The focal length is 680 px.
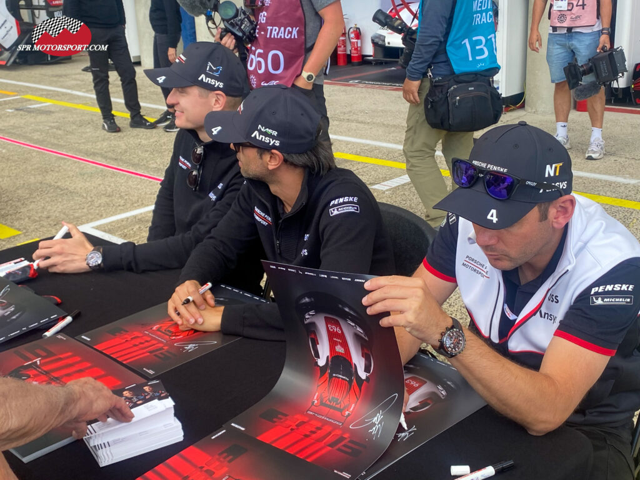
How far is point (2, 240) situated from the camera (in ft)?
16.3

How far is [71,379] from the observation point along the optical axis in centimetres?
180

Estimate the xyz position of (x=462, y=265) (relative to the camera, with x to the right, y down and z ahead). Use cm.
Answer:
(42, 8, 201)

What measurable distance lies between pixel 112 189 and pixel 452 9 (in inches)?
136

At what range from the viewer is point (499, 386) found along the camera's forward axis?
5.15 feet

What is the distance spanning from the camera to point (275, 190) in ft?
7.85

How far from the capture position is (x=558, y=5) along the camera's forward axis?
6.04m

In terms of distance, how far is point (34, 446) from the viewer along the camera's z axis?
158 centimetres

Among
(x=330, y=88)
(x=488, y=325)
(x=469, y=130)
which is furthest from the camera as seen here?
(x=330, y=88)

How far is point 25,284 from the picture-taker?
2.47 m

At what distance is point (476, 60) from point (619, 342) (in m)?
2.87

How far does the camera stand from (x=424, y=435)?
1.56m

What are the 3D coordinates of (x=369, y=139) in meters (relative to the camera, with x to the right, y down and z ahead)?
(0.52, -1.07, 7.29)

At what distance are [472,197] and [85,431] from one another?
1.10 metres

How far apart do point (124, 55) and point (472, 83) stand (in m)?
5.14

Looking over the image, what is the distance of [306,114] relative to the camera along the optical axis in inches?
89.7

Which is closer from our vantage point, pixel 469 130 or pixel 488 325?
pixel 488 325

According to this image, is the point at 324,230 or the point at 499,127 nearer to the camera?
the point at 499,127

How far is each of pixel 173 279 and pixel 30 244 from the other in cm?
71

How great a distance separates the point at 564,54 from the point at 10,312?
5.52 meters

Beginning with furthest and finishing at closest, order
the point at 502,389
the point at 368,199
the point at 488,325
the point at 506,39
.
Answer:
the point at 506,39 > the point at 368,199 > the point at 488,325 > the point at 502,389

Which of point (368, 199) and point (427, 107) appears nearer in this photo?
point (368, 199)

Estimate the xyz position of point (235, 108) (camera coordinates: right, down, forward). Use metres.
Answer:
(-0.38, -0.58, 3.03)
